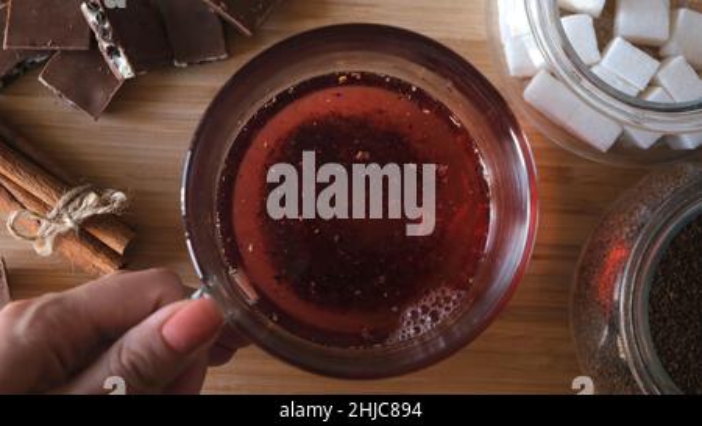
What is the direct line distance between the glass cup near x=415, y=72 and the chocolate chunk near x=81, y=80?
Looks like 9.6 centimeters.

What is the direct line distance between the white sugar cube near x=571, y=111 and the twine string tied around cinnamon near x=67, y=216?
Looks like 14.8 centimeters.

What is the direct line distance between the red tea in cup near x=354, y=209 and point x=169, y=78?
Looks like 6.8 centimeters.

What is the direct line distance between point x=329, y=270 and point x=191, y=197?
Looks like 4.4 centimeters.

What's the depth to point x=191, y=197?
35.9 centimeters from the camera.

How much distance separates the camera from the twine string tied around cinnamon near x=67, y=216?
Roughly 37.3 centimeters.

